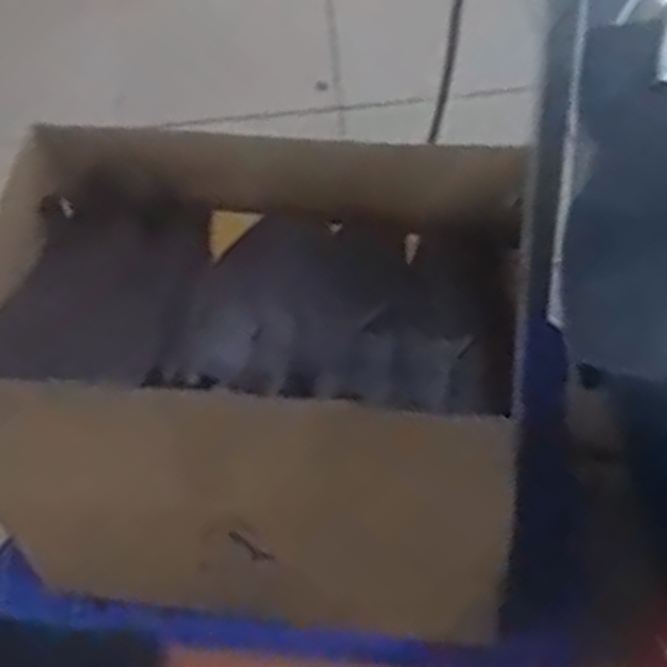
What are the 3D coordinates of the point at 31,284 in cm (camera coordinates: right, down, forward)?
(-25.3, -4.1, 92.8)

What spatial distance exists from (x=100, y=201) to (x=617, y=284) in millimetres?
563

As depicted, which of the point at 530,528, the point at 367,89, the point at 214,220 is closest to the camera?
the point at 530,528

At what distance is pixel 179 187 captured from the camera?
1.027m

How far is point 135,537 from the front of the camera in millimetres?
989

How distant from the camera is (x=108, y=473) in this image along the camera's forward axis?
933 millimetres

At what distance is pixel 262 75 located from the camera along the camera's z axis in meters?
2.036

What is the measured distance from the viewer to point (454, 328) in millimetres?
933

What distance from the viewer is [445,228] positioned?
97.8 centimetres

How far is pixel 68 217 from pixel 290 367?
0.868ft

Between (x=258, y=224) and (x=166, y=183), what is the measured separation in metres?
0.096

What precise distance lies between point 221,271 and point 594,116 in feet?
1.406

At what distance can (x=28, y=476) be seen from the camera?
2.992 ft

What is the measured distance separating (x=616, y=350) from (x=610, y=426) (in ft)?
1.060

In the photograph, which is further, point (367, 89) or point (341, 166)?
point (367, 89)

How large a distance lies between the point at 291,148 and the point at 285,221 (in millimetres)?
71

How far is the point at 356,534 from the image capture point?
1036mm

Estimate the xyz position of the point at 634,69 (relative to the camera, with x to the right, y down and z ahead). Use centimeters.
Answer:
(17.5, -15.3, 63.8)

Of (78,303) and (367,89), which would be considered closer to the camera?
(78,303)

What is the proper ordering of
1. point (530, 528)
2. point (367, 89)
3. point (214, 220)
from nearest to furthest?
point (530, 528) < point (214, 220) < point (367, 89)

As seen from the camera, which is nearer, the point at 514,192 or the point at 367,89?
the point at 514,192

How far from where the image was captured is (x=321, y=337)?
0.936 m

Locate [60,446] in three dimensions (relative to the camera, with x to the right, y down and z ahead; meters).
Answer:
(-0.219, 0.091, 0.896)
